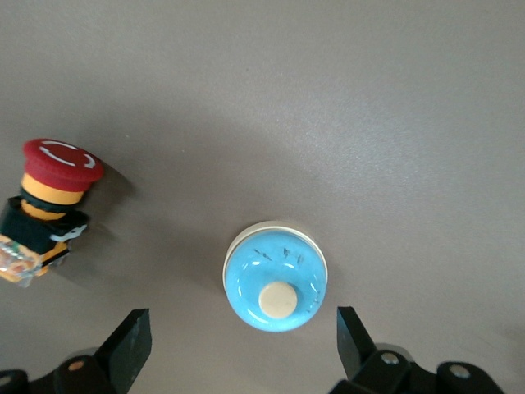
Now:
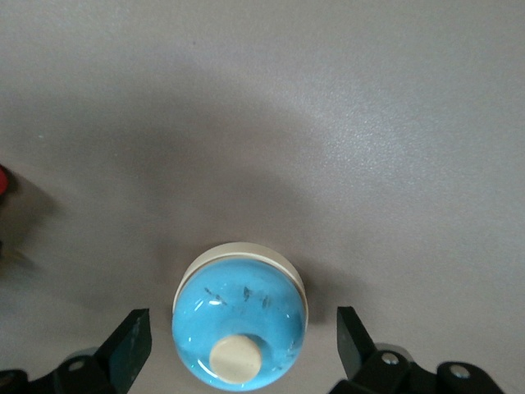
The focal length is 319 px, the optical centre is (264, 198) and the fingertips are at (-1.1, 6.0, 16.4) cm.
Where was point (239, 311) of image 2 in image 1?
[281, 265]
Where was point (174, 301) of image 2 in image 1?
[224, 265]
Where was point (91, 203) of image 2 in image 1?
[161, 188]
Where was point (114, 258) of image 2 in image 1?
[176, 232]
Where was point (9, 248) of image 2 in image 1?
[95, 221]
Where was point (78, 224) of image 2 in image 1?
[149, 204]
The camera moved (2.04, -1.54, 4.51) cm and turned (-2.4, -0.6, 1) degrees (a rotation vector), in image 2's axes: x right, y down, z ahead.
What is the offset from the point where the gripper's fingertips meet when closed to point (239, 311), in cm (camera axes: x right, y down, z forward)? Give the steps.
In image 1: (281, 265)
Lens distortion: small
With the camera's turn undone = (281, 265) rotated by (2.4, 0.6, -1) degrees = (285, 251)
Parallax in y = 251 - 311 = -60 px
Pixels from centre = 251 - 198 = 53 px
Depth = (focal length * move down - pixels from centre * move ahead) / parallax = (319 * (-1.54) - 53 * 4.51) / (-60) = (-491.26 - 239.03) / (-60) = -730.29 / (-60) = 12.2 cm
Right of the camera = (x - centre x) * depth / focal length = (239 - 264) * 12.2 / 319 = -1.0 cm
Down from the camera = (y - centre y) * depth / focal length = (311 - 198) * 12.2 / 319 = 4.3 cm
Offset = (right, down, depth) - fingertips = (-1.0, 4.3, 12.2) - (-1.1, 6.0, 16.4) = (0.1, -1.7, -4.2) cm
Would closing now pinch that exact spot? no
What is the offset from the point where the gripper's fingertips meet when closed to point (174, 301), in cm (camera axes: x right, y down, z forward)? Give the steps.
In image 1: (224, 265)
Lens distortion: small
With the camera's turn undone = (224, 265) rotated by (2.4, 0.6, -1) degrees = (229, 252)
Parallax in x = 229 - 174 = 55 px
Pixels from centre = 229 - 264 = -35 px
Depth = (focal length * move right - pixels from centre * move ahead) / parallax = (319 * 2.04 - (-35) * 4.51) / 55 = (650.76 - (-157.85)) / 55 = 808.61 / 55 = 14.7 cm
Right of the camera = (x - centre x) * depth / focal length = (174 - 264) * 14.7 / 319 = -4.1 cm
Down from the camera = (y - centre y) * depth / focal length = (301 - 198) * 14.7 / 319 = 4.7 cm
Offset = (right, down, depth) - fingertips = (-4.1, 4.7, 14.7) - (-1.1, 6.0, 16.4) = (-3.0, -1.3, -1.7) cm
Would closing now pinch that exact spot? maybe
